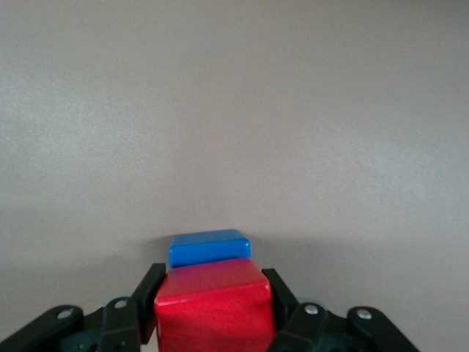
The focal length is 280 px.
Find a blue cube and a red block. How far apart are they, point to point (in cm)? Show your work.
Blue cube: at (209, 248), depth: about 17.1 cm
Red block: at (215, 308), depth: about 12.6 cm
Difference across the image: about 1.7 cm
Depth difference = 17.1 - 12.6 = 4.5 cm
Distance = sqrt(difference across the image^2 + depth difference^2) = sqrt(1.7^2 + 4.5^2) = 4.8 cm
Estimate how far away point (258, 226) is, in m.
0.223
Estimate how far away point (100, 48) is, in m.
0.209
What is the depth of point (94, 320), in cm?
11.2
